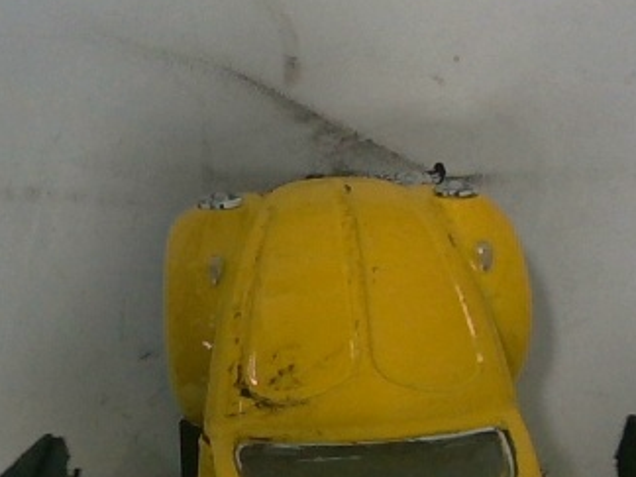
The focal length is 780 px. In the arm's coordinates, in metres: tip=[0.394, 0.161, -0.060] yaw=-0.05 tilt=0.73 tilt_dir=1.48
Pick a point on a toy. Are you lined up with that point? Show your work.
Toy: at (366, 474)
Going straight down, the gripper lands at: (309, 442)
Error right in the picture ~ 0.003 m
Error up in the picture ~ -0.003 m
Picture right, in the arm's axes = (cos(yaw), sin(yaw)) = (cos(-0.05), sin(-0.05)) = (0.999, -0.050)
Picture up, in the arm's axes = (-sin(yaw), cos(yaw)) = (0.050, 0.999)
Move = error right * picture right + error up * picture up = 0.003 * (0.999, -0.050) + (-0.003) * (0.050, 0.999) = (0.003, -0.003) m
New position = tip + move = (0.394, 0.161) + (0.003, -0.003) = (0.397, 0.158) m
Length of the move = sqrt(0.003**2 + (-0.003)**2) = 0.004 m
Lined up (within 0.02 m)? 0.004 < 0.02, so yes
